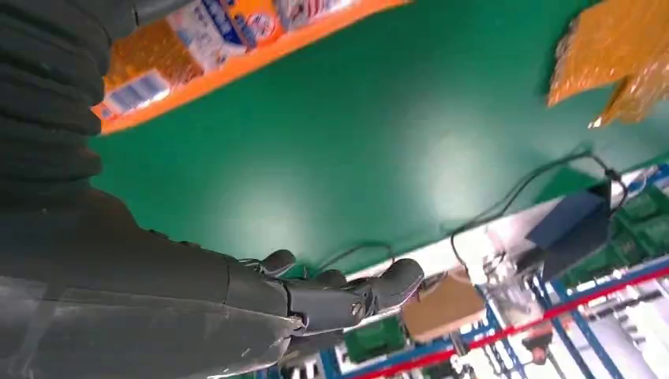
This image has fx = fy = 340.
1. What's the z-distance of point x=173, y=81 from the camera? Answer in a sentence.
The camera's distance to point x=173, y=81 comes out to 17.8 cm.
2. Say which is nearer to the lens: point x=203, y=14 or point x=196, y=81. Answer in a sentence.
From the camera's viewpoint, the closer of point x=203, y=14 and point x=196, y=81 is point x=203, y=14.
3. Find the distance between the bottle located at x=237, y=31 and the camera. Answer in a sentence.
Seen from the camera, the bottle located at x=237, y=31 lies at a depth of 17.1 cm.
